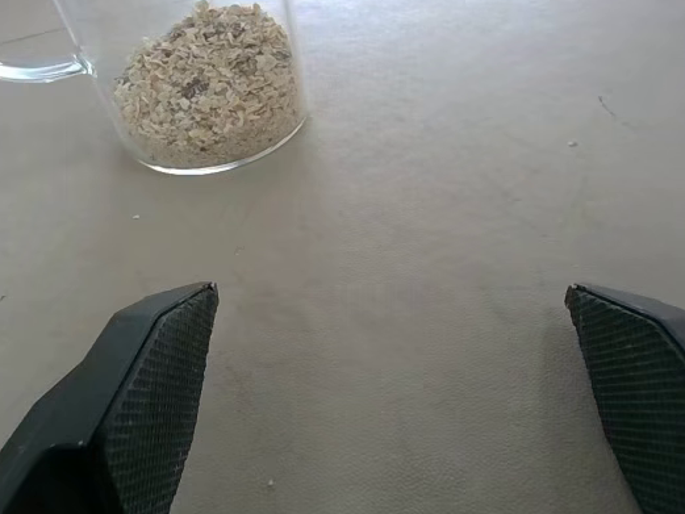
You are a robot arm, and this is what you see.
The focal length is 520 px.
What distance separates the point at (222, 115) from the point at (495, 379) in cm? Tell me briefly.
About 10.3 centimetres, straight-line.
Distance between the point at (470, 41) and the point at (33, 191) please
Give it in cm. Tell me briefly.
That's roughly 16.1 centimetres.
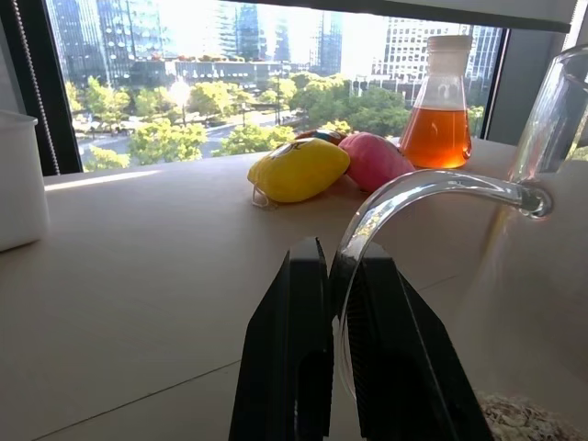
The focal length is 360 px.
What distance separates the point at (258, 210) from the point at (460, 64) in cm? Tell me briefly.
About 31.3 centimetres, straight-line.
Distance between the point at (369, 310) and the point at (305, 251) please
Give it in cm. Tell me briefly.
That's roughly 2.1 centimetres.
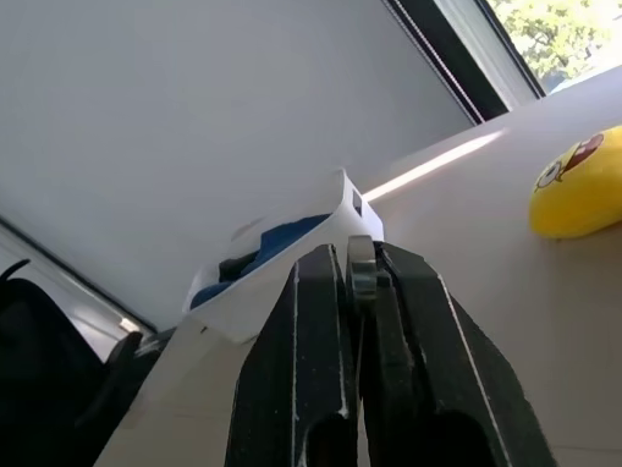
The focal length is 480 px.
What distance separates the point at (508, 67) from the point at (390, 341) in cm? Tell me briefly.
About 99.6 centimetres, straight-line.
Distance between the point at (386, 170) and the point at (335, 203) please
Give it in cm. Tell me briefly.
That's roughly 20.2 centimetres.
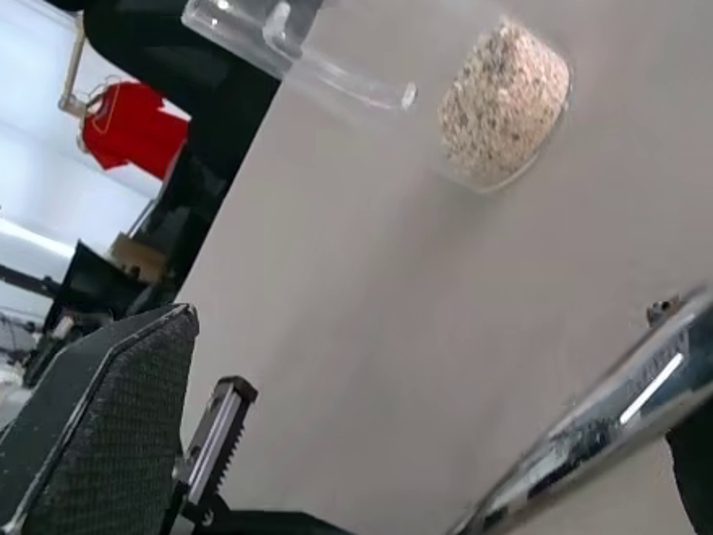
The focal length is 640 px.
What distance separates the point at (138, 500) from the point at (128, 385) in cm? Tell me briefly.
About 1.4 centimetres, straight-line.
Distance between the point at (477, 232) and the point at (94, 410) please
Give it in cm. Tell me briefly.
That's roughly 20.4 centimetres.
